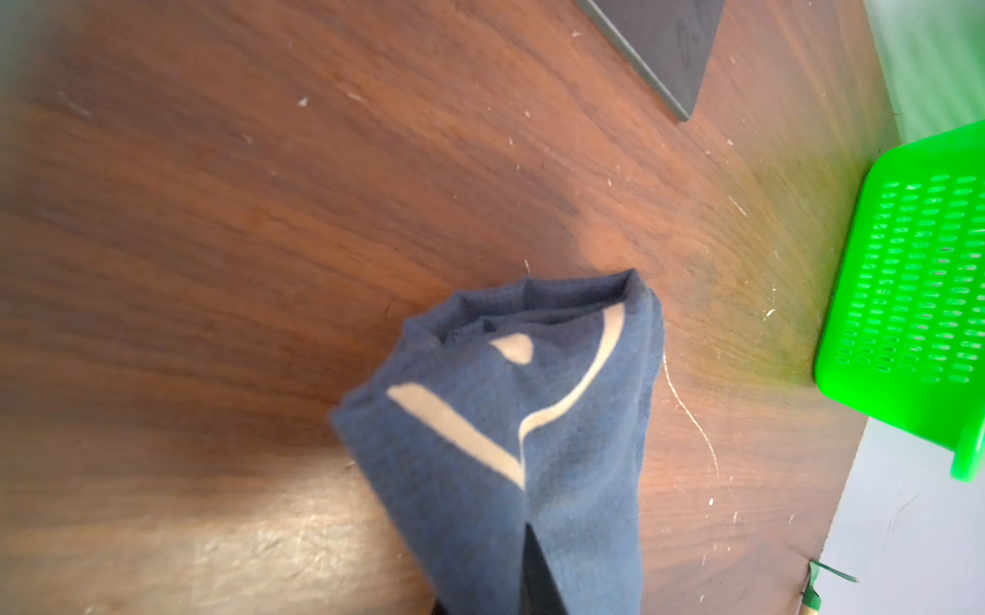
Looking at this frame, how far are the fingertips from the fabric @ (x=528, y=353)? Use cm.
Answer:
4.3
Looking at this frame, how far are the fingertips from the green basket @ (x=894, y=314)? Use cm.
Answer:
36.3
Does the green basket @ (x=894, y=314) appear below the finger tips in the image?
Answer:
no
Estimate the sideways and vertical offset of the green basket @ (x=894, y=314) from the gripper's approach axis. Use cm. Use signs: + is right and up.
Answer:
31.5, -2.9
